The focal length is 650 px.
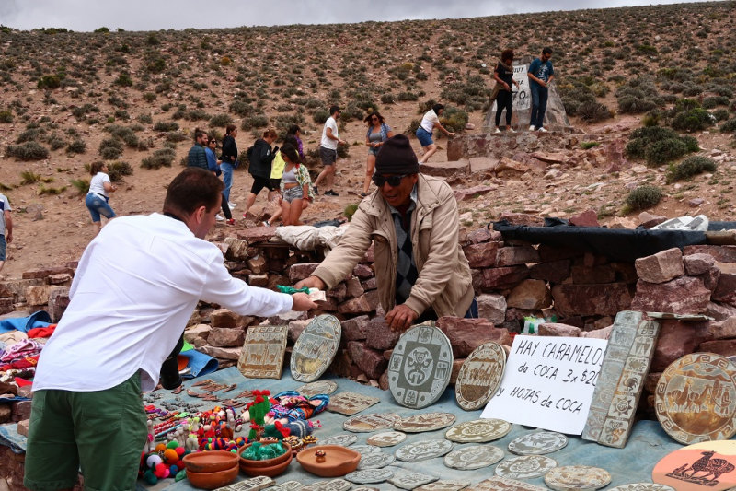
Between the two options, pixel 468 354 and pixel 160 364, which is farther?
pixel 468 354

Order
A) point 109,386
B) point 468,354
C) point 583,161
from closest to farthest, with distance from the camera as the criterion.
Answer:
point 109,386 → point 468,354 → point 583,161

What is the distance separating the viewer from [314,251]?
8.05m

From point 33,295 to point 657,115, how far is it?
15.2 m

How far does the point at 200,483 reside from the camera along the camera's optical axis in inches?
138

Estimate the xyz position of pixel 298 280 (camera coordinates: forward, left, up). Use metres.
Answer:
(6.80, 0.73, -0.37)

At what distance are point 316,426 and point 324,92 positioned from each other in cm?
2834

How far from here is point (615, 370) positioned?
12.0 feet

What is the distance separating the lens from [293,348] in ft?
18.6

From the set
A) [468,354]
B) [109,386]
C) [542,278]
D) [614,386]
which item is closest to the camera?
[109,386]

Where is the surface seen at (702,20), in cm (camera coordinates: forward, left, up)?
(3812, -1963, 1317)

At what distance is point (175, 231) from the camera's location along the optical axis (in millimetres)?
3027

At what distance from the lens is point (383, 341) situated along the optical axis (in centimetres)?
519

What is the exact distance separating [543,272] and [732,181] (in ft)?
15.8

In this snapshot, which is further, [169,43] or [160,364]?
[169,43]

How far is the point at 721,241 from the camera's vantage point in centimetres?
560

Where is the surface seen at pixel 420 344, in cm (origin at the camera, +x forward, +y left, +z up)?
(468, -38, -71)

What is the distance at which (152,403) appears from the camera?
5125mm

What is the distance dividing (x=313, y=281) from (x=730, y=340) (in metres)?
2.60

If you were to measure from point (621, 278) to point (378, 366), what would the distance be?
11.0 ft

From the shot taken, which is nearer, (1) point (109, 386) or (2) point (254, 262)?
(1) point (109, 386)

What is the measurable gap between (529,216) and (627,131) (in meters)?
9.39

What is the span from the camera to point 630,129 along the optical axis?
1606 cm
